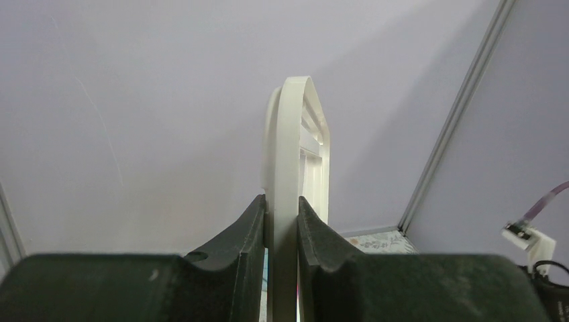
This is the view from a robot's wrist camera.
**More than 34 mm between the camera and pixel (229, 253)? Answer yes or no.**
Yes.

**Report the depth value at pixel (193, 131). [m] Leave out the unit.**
0.666

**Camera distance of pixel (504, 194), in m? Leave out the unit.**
0.803

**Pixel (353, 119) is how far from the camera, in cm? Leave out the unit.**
80.3

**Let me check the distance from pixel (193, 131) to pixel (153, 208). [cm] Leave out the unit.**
23.5

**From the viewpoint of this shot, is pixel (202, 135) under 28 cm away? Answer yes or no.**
No.

